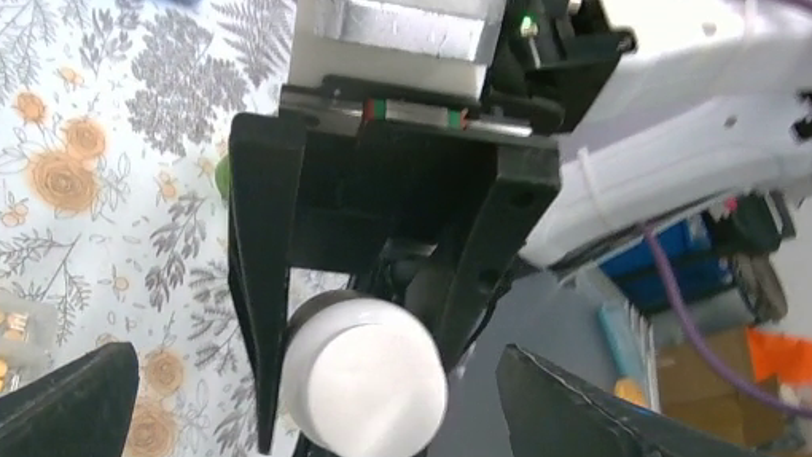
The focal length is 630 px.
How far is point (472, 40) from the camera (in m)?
0.136
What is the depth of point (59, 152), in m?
0.415
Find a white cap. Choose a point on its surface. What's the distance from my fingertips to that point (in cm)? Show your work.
Where the fingertips would meet: pixel (317, 358), depth ≈ 14.9 cm
White cap: pixel (362, 387), depth ≈ 16.9 cm
Forward = object depth - fingertip depth = 16.9 - 14.9 = 2.0 cm
Right of the fingertips ≈ 1.2 cm
Down from the fingertips ≈ 1.0 cm
Distance = sqrt(forward^2 + right^2 + down^2) = sqrt(2.0^2 + 1.2^2 + 1.0^2) = 2.5 cm
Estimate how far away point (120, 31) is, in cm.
48.9
